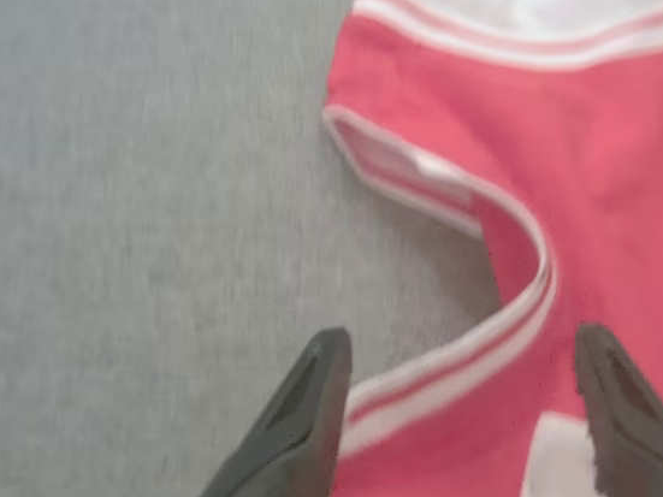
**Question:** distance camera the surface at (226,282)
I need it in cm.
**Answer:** Close to 17.2 centimetres.

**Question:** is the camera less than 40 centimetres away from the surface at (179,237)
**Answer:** yes

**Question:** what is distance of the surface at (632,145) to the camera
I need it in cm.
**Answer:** It's roughly 19.9 centimetres from the lens.

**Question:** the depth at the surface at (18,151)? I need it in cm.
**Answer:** Depth: 19.2 centimetres.

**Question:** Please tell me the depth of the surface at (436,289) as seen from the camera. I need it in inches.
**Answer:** The camera is 6.9 inches from the surface at (436,289).

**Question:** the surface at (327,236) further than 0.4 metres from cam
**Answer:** no

